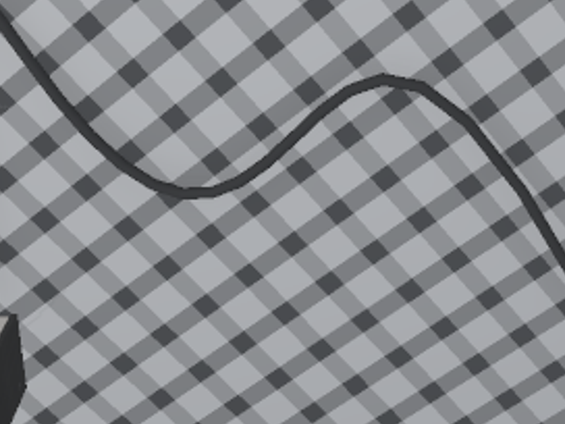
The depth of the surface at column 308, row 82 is 10 inches.
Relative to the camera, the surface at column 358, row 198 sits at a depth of 10 inches.
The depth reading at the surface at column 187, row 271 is 11 inches.
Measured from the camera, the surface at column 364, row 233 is 11 inches away.
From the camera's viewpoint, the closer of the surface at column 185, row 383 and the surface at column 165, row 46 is the surface at column 165, row 46.
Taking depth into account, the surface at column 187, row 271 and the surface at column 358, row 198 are 2 inches apart.
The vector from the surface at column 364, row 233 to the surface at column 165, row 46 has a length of 3 inches.
